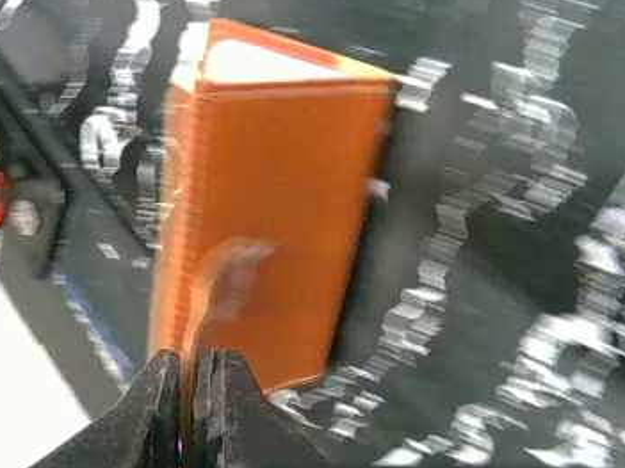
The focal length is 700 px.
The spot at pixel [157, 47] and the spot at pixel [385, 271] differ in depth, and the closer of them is the spot at pixel [385, 271].
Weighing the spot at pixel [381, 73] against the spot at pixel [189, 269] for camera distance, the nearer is the spot at pixel [189, 269].
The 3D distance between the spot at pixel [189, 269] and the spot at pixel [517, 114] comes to 9.4 centimetres.
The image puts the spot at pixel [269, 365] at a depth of 22.2 centimetres.
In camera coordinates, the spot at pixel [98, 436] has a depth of 8.8 centimetres.
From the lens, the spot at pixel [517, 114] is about 19.2 centimetres away.
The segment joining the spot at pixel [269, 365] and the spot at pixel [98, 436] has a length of 13.5 centimetres.
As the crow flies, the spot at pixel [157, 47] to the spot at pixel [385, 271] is 13.7 centimetres.
